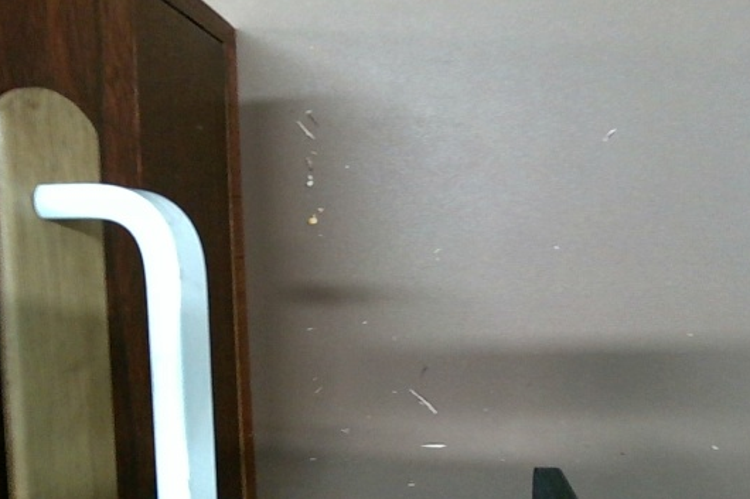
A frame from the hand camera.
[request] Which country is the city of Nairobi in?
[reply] Kenya
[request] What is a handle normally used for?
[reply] It is used to grip something so it can be pulled, opened or carried.
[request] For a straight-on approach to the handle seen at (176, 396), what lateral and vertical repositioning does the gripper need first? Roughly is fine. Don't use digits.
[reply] Four centimetres to the left; four centimetres up
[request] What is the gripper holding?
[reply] Nothing that can be seen.
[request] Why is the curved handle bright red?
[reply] The curved handle isn't red; it's white.
